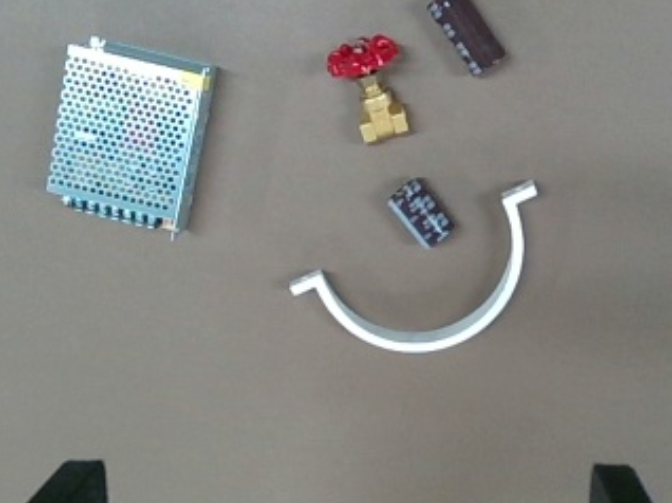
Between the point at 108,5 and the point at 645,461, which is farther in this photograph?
the point at 645,461

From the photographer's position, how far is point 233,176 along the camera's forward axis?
0.635 m

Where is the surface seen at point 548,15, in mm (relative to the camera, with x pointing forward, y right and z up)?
(580, 156, 173)

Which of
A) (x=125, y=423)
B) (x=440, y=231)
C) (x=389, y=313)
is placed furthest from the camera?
(x=125, y=423)

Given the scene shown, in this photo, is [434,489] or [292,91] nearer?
[292,91]

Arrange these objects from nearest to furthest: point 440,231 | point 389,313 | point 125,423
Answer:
point 440,231 < point 389,313 < point 125,423

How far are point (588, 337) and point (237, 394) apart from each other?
0.284 m

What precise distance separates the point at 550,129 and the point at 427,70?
0.335 feet

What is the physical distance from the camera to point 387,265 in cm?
63.9

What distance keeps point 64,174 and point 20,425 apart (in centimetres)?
22.6

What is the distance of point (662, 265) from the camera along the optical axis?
2.020ft

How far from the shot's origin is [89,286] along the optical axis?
0.670m

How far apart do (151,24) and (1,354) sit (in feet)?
0.971

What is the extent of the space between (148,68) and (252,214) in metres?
0.134

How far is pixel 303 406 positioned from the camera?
0.676 m

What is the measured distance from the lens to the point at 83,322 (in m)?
0.678

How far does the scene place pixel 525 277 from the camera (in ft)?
2.066

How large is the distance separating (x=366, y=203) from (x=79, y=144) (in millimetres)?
217

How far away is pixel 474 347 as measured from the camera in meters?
0.648

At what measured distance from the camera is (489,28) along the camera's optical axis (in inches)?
22.59

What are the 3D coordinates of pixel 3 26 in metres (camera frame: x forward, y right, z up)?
(0.626, -0.250, 0.170)

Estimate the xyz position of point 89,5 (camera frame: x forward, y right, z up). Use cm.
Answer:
(61.5, -18.3, 18.4)
